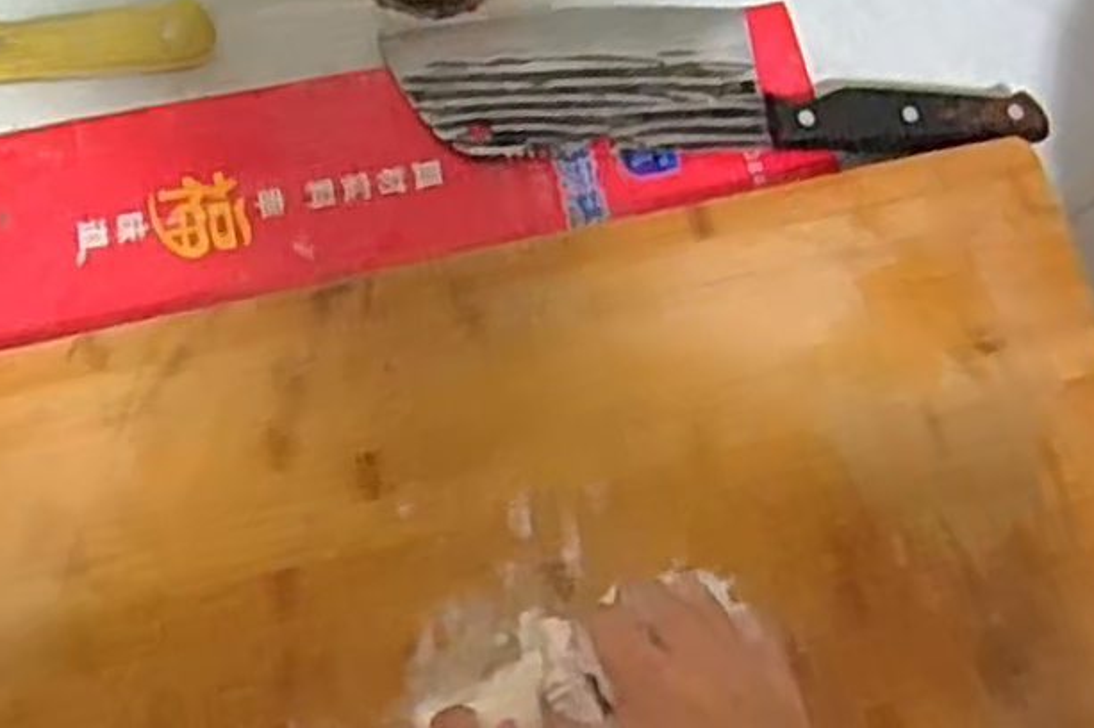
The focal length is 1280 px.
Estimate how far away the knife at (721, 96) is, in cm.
59.7
